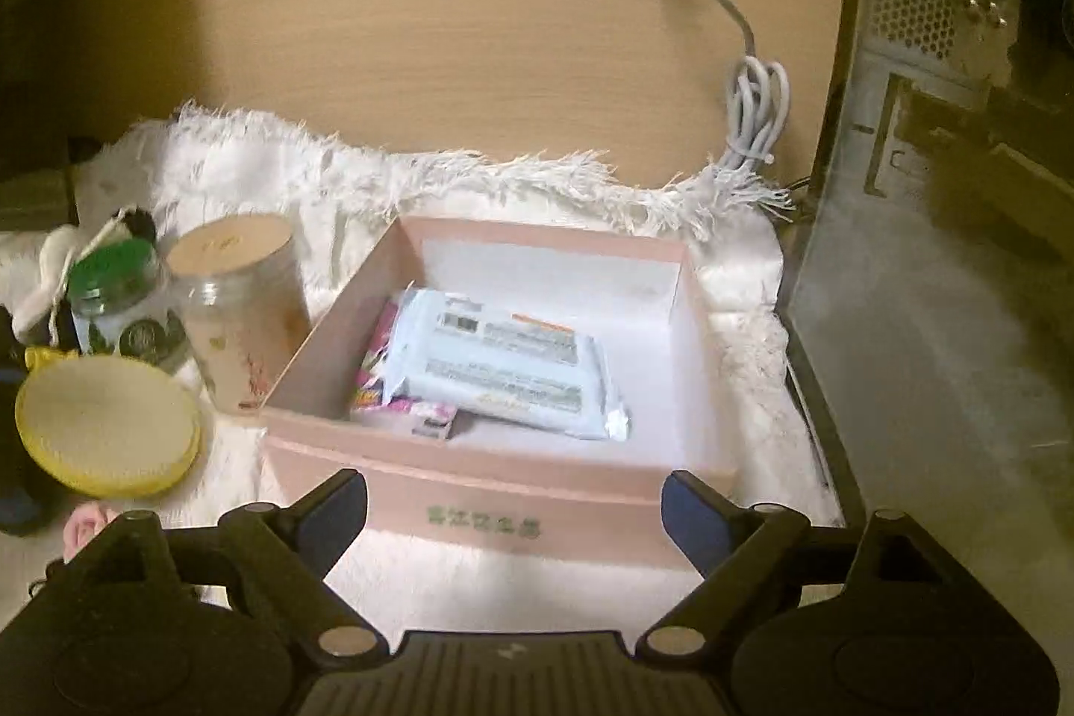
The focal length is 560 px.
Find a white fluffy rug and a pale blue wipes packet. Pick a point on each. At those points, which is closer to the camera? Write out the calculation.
White fluffy rug: at (266, 178), depth ≈ 38.1 cm
Pale blue wipes packet: at (505, 356), depth ≈ 30.9 cm
Depths: 30.9 < 38.1
Answer: pale blue wipes packet
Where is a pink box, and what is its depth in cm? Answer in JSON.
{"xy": [505, 505], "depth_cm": 22.3}
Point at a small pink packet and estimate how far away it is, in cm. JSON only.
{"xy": [375, 382], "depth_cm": 28.9}
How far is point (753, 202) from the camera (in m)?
0.353
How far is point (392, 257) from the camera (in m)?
0.351
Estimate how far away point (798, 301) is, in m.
0.330
